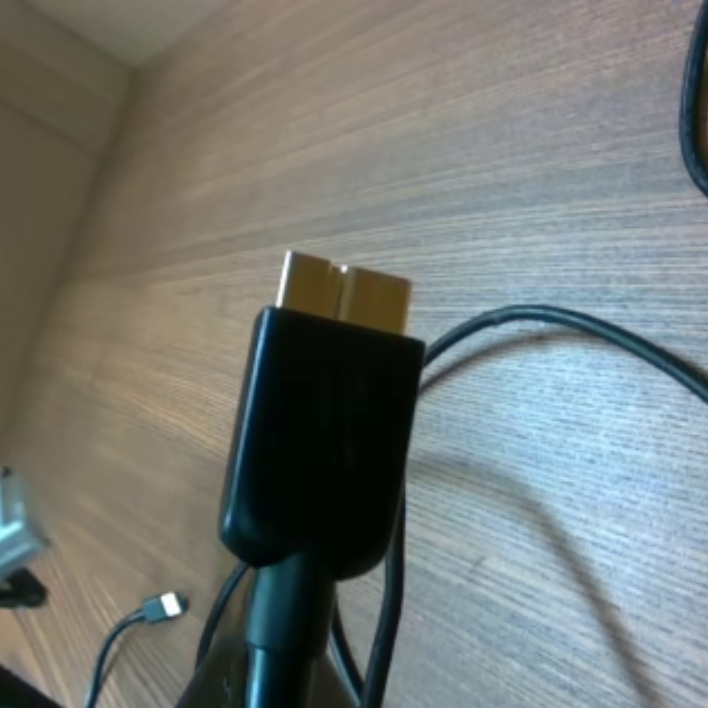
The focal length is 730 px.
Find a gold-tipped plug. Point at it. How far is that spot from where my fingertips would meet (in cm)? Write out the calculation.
Where the fingertips would meet: at (268, 668), depth: about 9.5 cm
Gold-tipped plug: at (355, 294), depth: about 8.5 cm
Forward = object depth - fingertip depth = 8.5 - 9.5 = -1.0 cm
Right of the fingertips: about 1.0 cm
Down from the fingertips: about -4.7 cm
Total distance = sqrt(forward^2 + right^2 + down^2) = sqrt((-1.0)^2 + 1.0^2 + (-4.7)^2) = 4.9 cm
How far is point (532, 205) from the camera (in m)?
0.294
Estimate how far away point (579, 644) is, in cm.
22.4
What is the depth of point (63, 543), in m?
0.599
